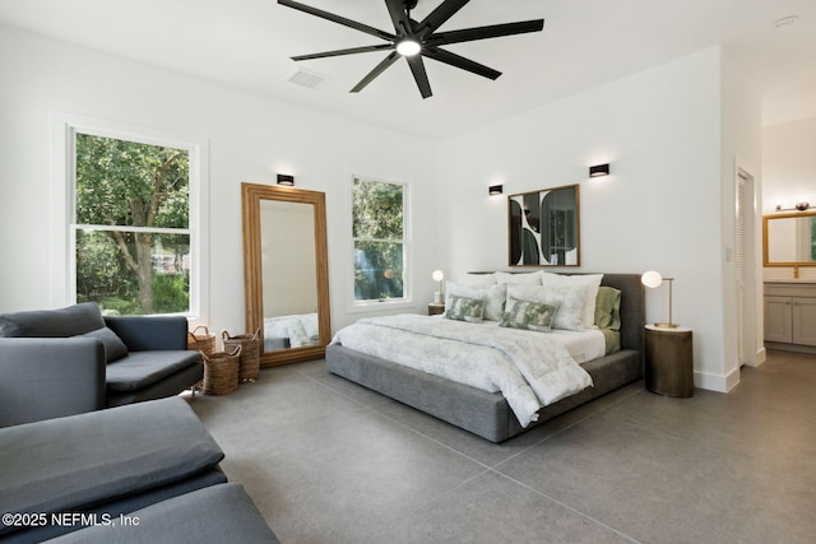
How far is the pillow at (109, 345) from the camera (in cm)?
288.6
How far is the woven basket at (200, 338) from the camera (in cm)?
376.4
